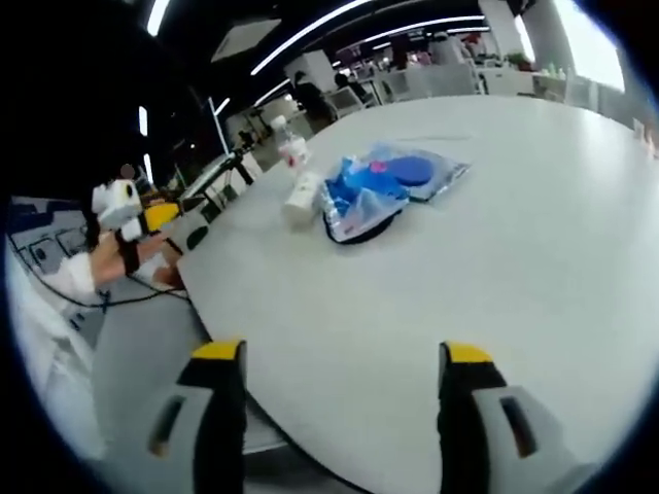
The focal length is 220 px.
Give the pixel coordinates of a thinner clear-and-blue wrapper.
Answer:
(424,168)

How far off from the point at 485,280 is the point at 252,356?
0.851 ft

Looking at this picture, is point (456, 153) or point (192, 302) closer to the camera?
point (456, 153)

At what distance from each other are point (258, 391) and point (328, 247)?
0.203 meters

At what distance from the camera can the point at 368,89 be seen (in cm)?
274.0

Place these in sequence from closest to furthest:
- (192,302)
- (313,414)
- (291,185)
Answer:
(313,414)
(192,302)
(291,185)

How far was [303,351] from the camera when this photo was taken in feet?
0.648

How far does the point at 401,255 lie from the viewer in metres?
0.233

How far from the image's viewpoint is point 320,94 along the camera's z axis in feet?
9.342

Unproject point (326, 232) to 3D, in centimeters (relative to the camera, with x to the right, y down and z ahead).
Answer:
(-1.8, -2.6, 31.8)

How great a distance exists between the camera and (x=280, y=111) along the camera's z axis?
446.5 centimetres

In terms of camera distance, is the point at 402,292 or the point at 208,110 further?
the point at 208,110

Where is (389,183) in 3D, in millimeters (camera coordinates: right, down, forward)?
(68, -89, 277)

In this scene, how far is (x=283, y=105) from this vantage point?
4387mm

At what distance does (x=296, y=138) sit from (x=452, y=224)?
1.113ft

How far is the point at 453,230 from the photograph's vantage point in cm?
22.3

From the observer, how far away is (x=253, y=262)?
352 mm

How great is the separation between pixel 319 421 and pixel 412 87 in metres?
1.536
